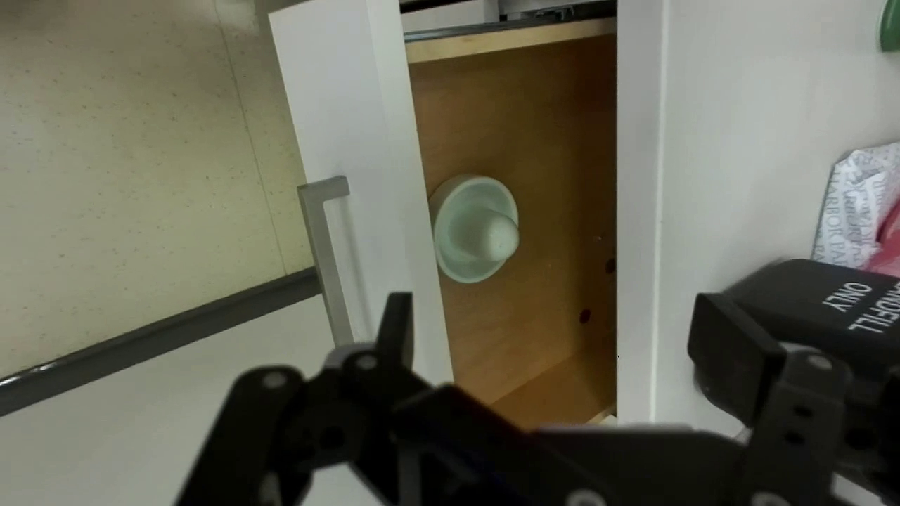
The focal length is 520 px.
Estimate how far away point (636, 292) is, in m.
0.454
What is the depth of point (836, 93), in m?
0.543
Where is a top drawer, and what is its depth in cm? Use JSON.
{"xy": [394, 210], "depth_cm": 32.7}
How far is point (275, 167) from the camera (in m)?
1.053
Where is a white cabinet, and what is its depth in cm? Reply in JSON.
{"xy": [725, 140], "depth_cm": 44.0}
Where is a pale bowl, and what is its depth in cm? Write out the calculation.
Location: (453, 232)
Edges: (468, 174), (483, 280)
Size in pixels = sqrt((483 - 468)^2 + (280 - 174)^2) = 107 px
Real size ≈ 10.4 cm
Distance from the camera = focal length * real size / size in pixels = 520 * 10.4 / 107 = 50.5 cm
